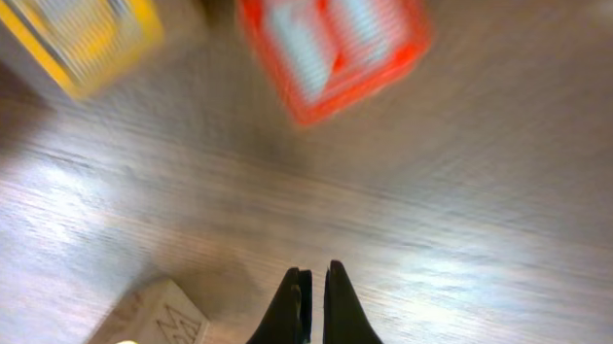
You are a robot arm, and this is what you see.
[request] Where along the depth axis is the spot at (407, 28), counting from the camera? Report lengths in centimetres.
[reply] Around 6.3 cm.
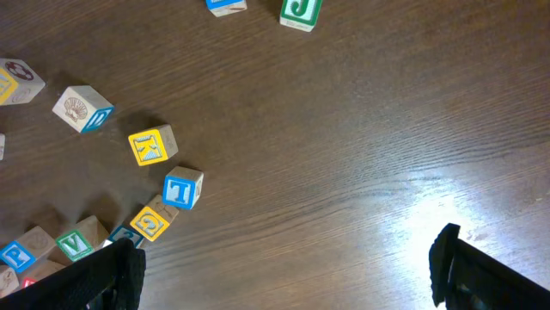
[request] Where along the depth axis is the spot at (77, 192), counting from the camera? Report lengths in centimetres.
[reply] Around 30.8 cm.
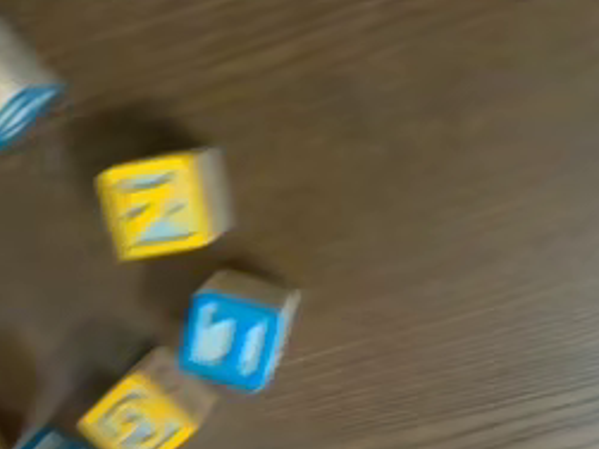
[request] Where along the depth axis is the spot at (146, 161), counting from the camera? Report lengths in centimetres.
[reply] Around 26.4 cm.
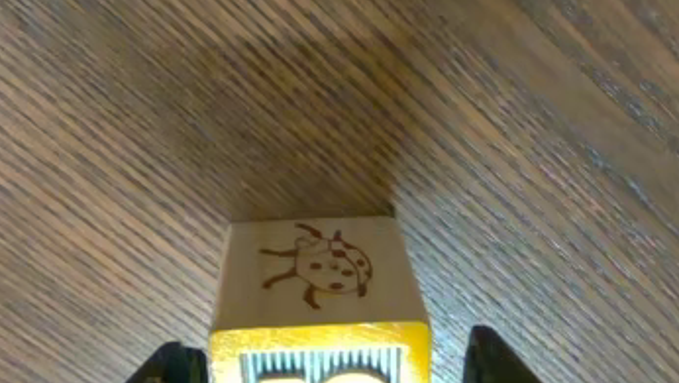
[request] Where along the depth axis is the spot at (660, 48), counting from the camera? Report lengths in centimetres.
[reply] Around 10.4 cm.
